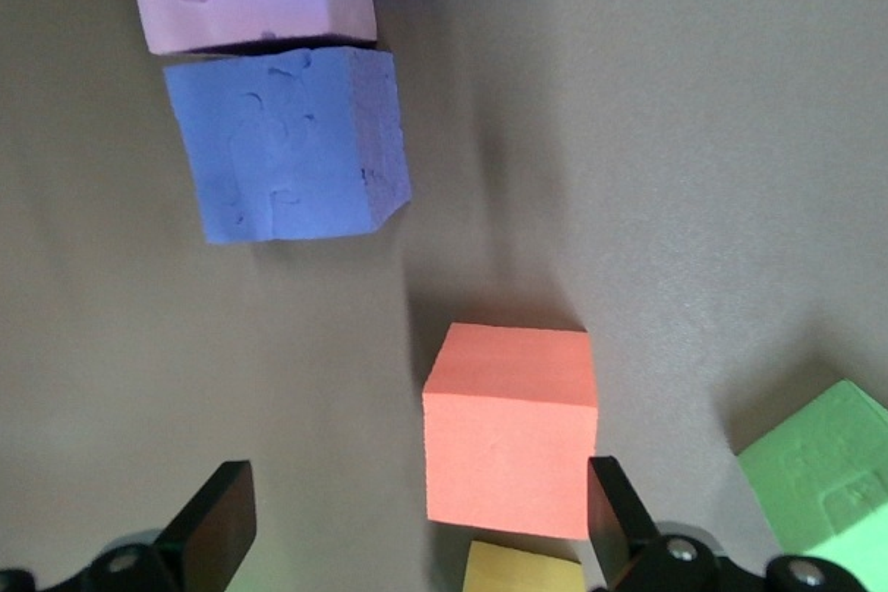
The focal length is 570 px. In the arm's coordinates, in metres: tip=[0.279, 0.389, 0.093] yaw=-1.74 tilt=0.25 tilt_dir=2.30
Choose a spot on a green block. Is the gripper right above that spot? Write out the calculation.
Green block: pixel (834, 475)
Spot straight below the gripper: (448, 382)
Error right in the picture ≈ 0.143 m
Error up in the picture ≈ -0.035 m
Picture right, in the arm's axes = (cos(yaw), sin(yaw)) = (cos(-1.74), sin(-1.74)) = (-0.168, -0.986)
Picture up, in the arm's axes = (-sin(yaw), cos(yaw)) = (0.986, -0.168)
Move = error right × picture right + error up × picture up = 0.143 × (-0.168, -0.986) + (-0.035) × (0.986, -0.168) = (-0.059, -0.135) m
Goal = tip + move = (0.279, 0.389) + (-0.059, -0.135) = (0.220, 0.254) m
Length of the move = √((-0.059)² + (-0.135)²) = 0.147 m
Lined up (within 0.02 m)? 0.147 ≥ 0.02, so no
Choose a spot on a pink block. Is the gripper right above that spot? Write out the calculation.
Pink block: pixel (509, 391)
Spot straight below the gripper: (448, 382)
Error right in the picture ≈ 0.022 m
Error up in the picture ≈ 0.000 m
Picture right, in the arm's axes = (cos(yaw), sin(yaw)) = (cos(-1.74), sin(-1.74)) = (-0.168, -0.986)
Picture up, in the arm's axes = (-sin(yaw), cos(yaw)) = (0.986, -0.168)
Move = error right × picture right + error up × picture up = 0.022 × (-0.168, -0.986) + 0.000 × (0.986, -0.168) = (-0.004, -0.022) m
Goal = tip + move = (0.279, 0.389) + (-0.004, -0.022) = (0.275, 0.367) m
Length of the move = √((-0.004)² + (-0.022)²) = 0.022 m
Lined up (within 0.02 m)? 0.022 ≥ 0.02, so no
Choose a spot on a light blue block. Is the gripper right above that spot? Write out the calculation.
Light blue block: pixel (290, 135)
Spot straight below the gripper: (448, 382)
Error right in the picture ≈ -0.049 m
Error up in the picture ≈ 0.089 m
Picture right, in the arm's axes = (cos(yaw), sin(yaw)) = (cos(-1.74), sin(-1.74)) = (-0.168, -0.986)
Picture up, in the arm's axes = (-sin(yaw), cos(yaw)) = (0.986, -0.168)
Move = error right × picture right + error up × picture up = -0.049 × (-0.168, -0.986) + 0.089 × (0.986, -0.168) = (0.096, 0.033) m
Goal = tip + move = (0.279, 0.389) + (0.096, 0.033) = (0.375, 0.422) m
Length of the move = √(0.096² + 0.033²) = 0.102 m
Lined up (within 0.02 m)? 0.102 ≥ 0.02, so no
